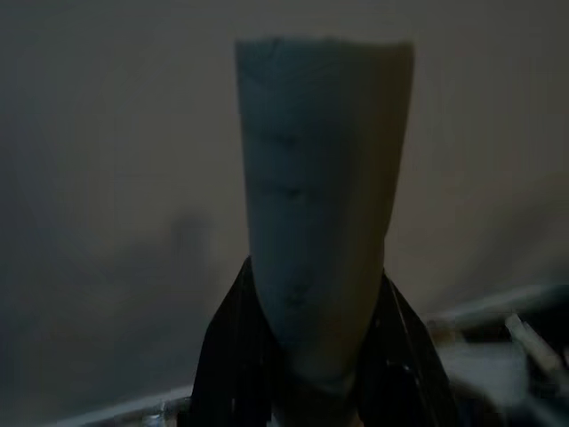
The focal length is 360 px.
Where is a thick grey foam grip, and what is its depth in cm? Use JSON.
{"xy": [318, 209], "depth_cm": 5.7}
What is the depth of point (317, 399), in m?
0.074
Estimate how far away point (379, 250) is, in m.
0.064
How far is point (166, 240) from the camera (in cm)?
29.8
